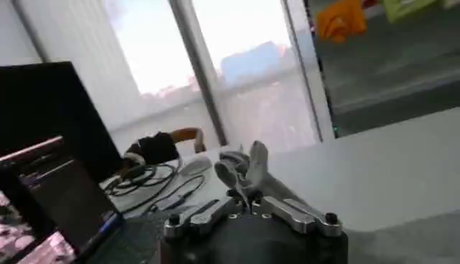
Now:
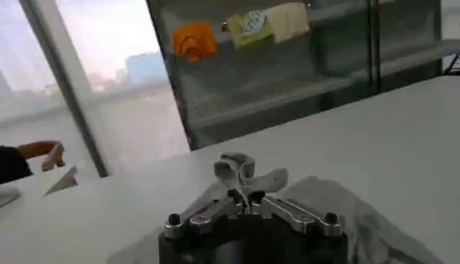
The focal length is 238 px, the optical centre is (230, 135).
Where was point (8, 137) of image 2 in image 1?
[161, 125]
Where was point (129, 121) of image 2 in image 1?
[253, 110]
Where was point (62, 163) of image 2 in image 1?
[204, 147]
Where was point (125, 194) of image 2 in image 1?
[325, 165]
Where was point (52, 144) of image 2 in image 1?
[195, 131]
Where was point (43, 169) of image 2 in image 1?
[195, 151]
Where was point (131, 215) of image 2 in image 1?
[354, 182]
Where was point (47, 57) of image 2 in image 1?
[190, 56]
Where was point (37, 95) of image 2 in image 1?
[181, 89]
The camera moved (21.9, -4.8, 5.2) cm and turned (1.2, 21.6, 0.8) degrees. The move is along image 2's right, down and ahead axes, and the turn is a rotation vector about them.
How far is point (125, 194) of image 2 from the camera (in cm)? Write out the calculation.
In image 1: (325, 165)
Lens distortion: small
Corrected for the turn = (325, 165) rotated by (-1.2, -21.6, -0.8) degrees = (231, 167)
Disparity in x = 231 − 125 = 106 px
Pixels from centre = 231 − 230 = 1 px
Depth = (focal length × move right − pixels from centre × move ahead) / disparity = (238 × 21.9 − 1 × 5.2) / 106 = (5212.2 − 5.2) / 106 = 5207 / 106 = 49.1 cm
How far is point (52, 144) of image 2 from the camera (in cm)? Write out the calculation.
In image 1: (195, 131)
Lens distortion: small
Corrected for the turn = (195, 131) rotated by (-1.2, -21.6, -0.8) degrees = (93, 137)
Disparity in x = 93 − 52 = 41 px
Pixels from centre = 93 − 230 = -137 px
Depth = (focal length × move right − pixels from centre × move ahead) / disparity = (238 × 21.9 − (-137) × 5.2) / 41 = (5212.2 − (-712.4)) / 41 = 5924.6 / 41 = 144.5 cm
